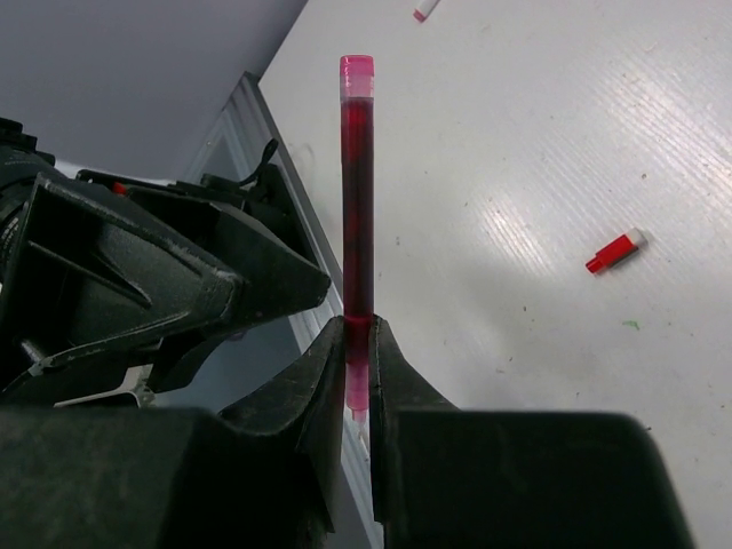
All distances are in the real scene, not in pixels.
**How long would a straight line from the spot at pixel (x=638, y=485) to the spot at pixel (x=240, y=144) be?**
73.6 cm

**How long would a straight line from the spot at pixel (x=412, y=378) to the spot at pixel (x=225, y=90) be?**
74.9 cm

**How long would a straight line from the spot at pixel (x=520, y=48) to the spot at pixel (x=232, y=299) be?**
36.4 cm

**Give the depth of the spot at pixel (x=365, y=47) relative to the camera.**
52.4 cm

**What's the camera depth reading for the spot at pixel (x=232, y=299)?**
13.1 cm

